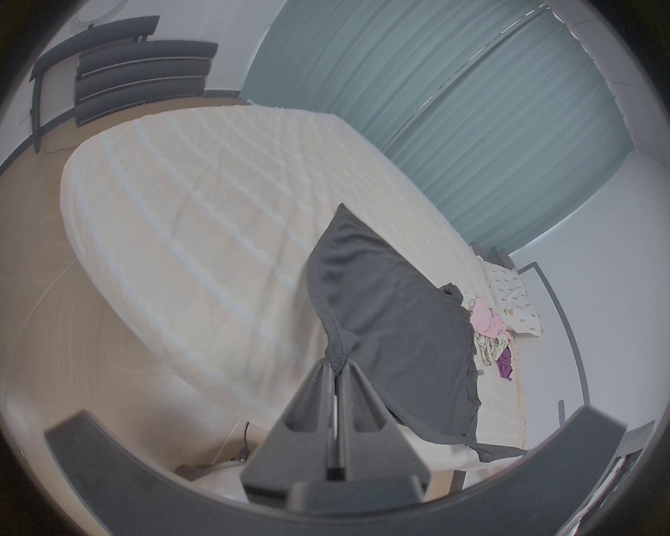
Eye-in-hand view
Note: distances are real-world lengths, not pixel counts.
the spot at x=334, y=150 to the spot at x=222, y=168 straight line - 475 mm
the spot at x=244, y=307 to the spot at x=250, y=320 straight line - 17 mm
the spot at x=176, y=194 to the spot at x=280, y=230 straight line - 175 mm
the spot at x=222, y=168 depth estimate - 279 mm
distance camera to the spot at x=244, y=307 - 201 mm
the spot at x=334, y=150 distance to camera - 618 mm
the spot at x=280, y=230 observed depth - 288 mm
distant one of the spot at x=276, y=149, the spot at x=250, y=320 - the spot at x=276, y=149
